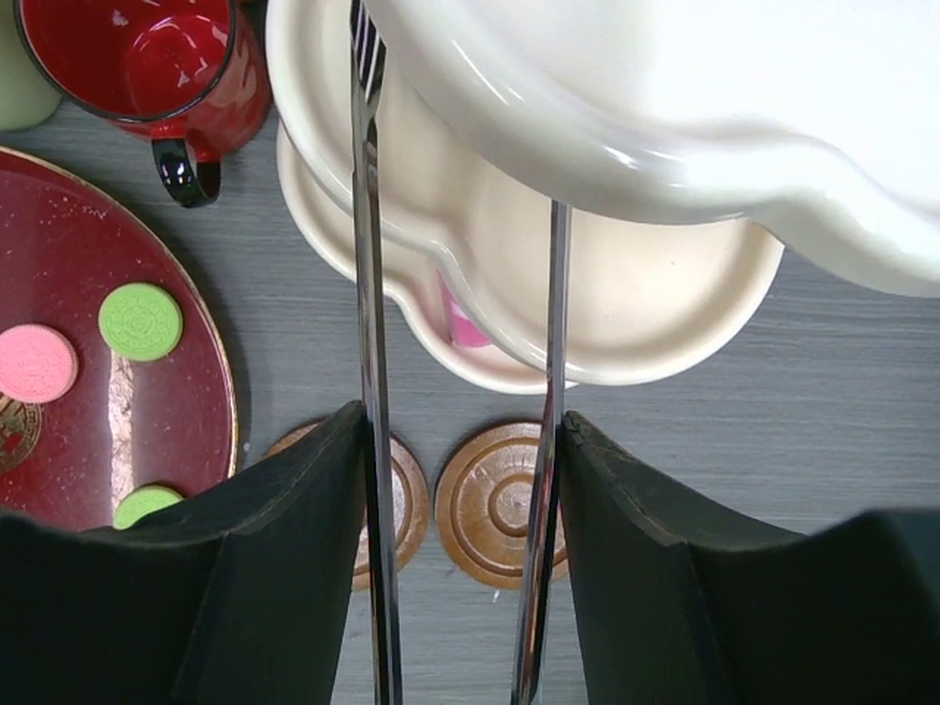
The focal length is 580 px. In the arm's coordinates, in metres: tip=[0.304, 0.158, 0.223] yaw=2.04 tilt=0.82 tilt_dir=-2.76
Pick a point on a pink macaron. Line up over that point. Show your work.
Pink macaron: at (37, 356)
Where the gripper would land: (437, 362)
Error right in the image ≈ -0.224 m
Error up in the image ≈ 0.005 m
Image right, in the arm's axes = (cos(yaw), sin(yaw)) = (cos(2.04), sin(2.04)) = (-0.452, 0.892)
Image up, in the arm's axes = (-sin(yaw), cos(yaw)) = (-0.892, -0.452)
Move = error right × image right + error up × image up = -0.224 × (-0.452, 0.892) + 0.005 × (-0.892, -0.452) = (0.097, -0.202) m
New position = tip + move = (0.304, 0.158) + (0.097, -0.202) = (0.401, -0.044) m
Length of the move = √(0.097² + (-0.202)²) = 0.224 m
Already lined up (within 0.02 m)? 0.224 ≥ 0.02, so no
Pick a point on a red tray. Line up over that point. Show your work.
Red tray: at (135, 425)
Where the gripper would land: (437, 362)
Error right in the image ≈ -0.176 m
Error up in the image ≈ -0.036 m
Image right, in the arm's axes = (cos(yaw), sin(yaw)) = (cos(2.04), sin(2.04)) = (-0.452, 0.892)
Image up, in the arm's axes = (-sin(yaw), cos(yaw)) = (-0.892, -0.452)
Move = error right × image right + error up × image up = -0.176 × (-0.452, 0.892) + (-0.036) × (-0.892, -0.452) = (0.112, -0.141) m
New position = tip + move = (0.304, 0.158) + (0.112, -0.141) = (0.416, 0.017) m
Length of the move = √(0.112² + (-0.141)²) = 0.180 m
Already lined up (within 0.02 m)? 0.180 ≥ 0.02, so no
